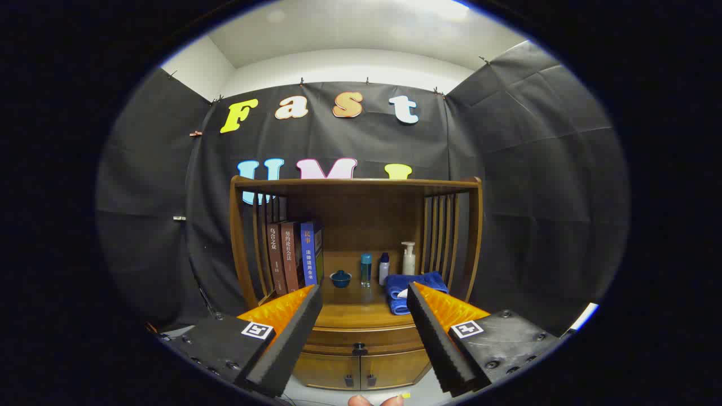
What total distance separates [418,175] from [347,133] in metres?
0.520

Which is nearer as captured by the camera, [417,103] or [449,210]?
[449,210]

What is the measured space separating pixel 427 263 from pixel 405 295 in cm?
29.4

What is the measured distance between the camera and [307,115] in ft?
3.287

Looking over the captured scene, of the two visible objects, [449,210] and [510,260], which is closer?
[449,210]

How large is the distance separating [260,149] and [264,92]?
61.2cm

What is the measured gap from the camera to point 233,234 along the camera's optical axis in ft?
1.029

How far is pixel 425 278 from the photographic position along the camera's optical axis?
1.689 ft

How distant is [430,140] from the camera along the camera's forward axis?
1.083 m

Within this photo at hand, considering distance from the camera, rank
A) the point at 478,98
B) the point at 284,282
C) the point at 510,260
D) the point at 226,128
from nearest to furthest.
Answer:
1. the point at 284,282
2. the point at 510,260
3. the point at 478,98
4. the point at 226,128

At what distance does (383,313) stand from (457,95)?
1.592 meters

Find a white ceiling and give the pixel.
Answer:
(350,34)

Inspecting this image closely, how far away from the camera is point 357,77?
107.1 cm

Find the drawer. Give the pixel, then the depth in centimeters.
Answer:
(361, 336), 33.6 centimeters

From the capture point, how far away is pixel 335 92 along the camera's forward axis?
1028mm

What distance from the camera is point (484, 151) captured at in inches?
35.04

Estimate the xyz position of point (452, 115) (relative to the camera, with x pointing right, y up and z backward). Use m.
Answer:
(0.643, 0.806, -1.091)

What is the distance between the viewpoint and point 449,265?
0.491m

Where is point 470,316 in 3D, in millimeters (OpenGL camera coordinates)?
(61, -71, -77)

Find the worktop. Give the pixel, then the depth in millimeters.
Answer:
(353, 310), 436 millimeters
